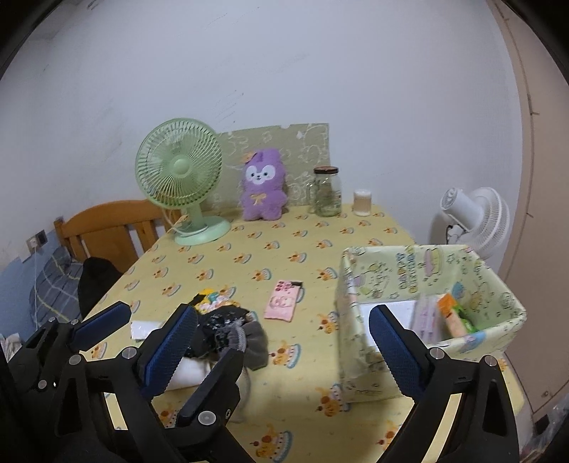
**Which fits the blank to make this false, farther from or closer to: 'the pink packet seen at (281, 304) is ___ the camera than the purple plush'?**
Farther from.

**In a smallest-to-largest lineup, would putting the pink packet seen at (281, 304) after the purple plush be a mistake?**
Yes.

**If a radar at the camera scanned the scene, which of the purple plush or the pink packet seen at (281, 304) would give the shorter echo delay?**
The pink packet.

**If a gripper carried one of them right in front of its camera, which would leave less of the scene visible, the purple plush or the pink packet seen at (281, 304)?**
The purple plush.

